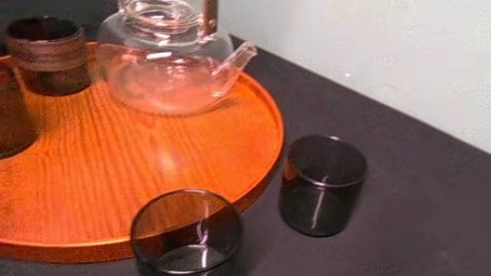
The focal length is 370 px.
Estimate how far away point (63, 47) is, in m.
0.362
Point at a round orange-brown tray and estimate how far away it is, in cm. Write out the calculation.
Location: (102, 158)
Edges: (27, 149), (274, 168)
Size in pixels = sqrt((274 - 27)^2 + (168 - 149)^2) = 248 px
Real size: about 22.0 cm
Distance from the camera = focal length * real size / size in pixels = 370 * 22.0 / 248 = 32.8 cm
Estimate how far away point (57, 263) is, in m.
0.248
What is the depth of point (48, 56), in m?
0.357
